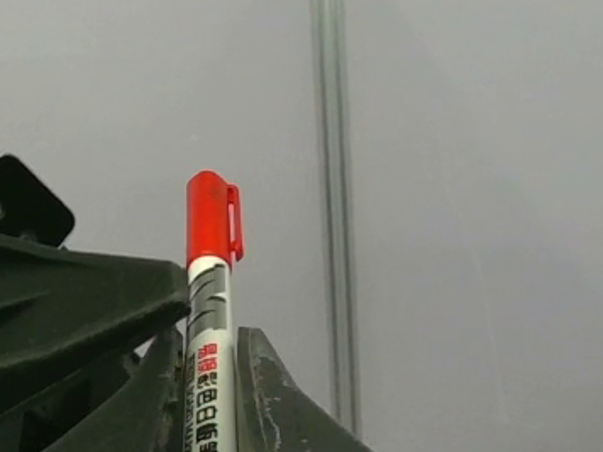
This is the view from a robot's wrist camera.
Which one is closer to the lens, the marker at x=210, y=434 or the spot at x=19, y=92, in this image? The marker at x=210, y=434 is nearer the lens.
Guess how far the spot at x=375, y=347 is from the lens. 990 mm.
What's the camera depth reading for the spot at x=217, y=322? Its depth is about 141 mm.
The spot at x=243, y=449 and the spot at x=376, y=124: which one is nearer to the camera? The spot at x=243, y=449 is in front.
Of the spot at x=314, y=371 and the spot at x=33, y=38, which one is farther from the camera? The spot at x=314, y=371.
